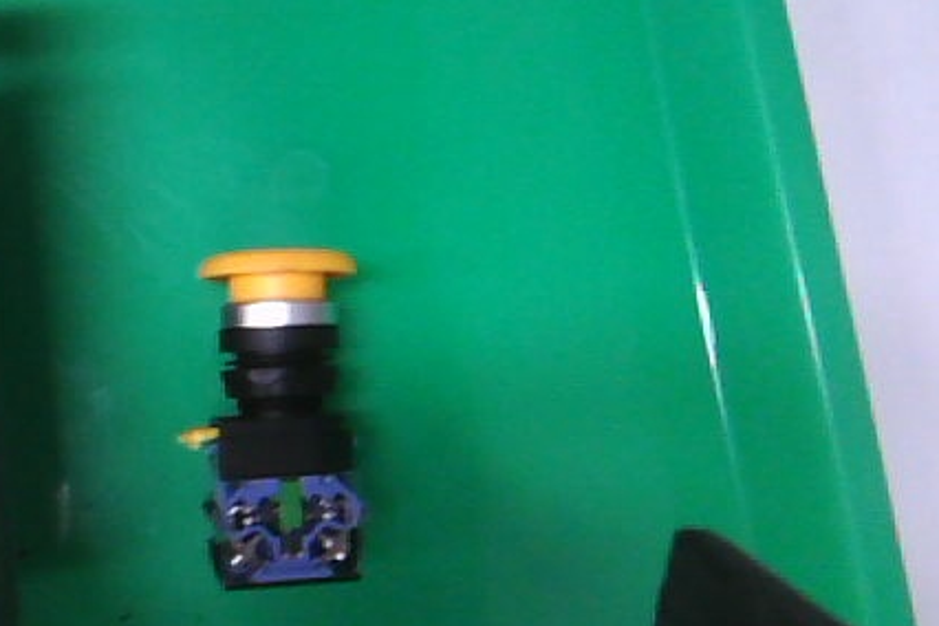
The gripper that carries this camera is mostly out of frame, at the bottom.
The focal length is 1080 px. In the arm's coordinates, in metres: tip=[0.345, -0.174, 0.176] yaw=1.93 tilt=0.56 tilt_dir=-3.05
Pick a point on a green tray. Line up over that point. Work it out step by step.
Green tray: pixel (477, 56)
Going straight down, the gripper lands at: (242, 568)
Error right in the image ≈ 0.069 m
Error up in the image ≈ 0.139 m
Image right, in the arm's axes = (cos(yaw), sin(yaw)) = (cos(1.93), sin(1.93)) = (-0.352, 0.936)
Image up, in the arm's axes = (-sin(yaw), cos(yaw)) = (-0.936, -0.352)
Move = error right × image right + error up × image up = 0.069 × (-0.352, 0.936) + 0.139 × (-0.936, -0.352) = (-0.154, 0.016) m
New position = tip + move = (0.345, -0.174) + (-0.154, 0.016) = (0.191, -0.158) m
Distance to move = √((-0.154)² + 0.016²) = 0.155 m
Lined up before moving (within 0.02 m)? 0.155 ≥ 0.02, so no
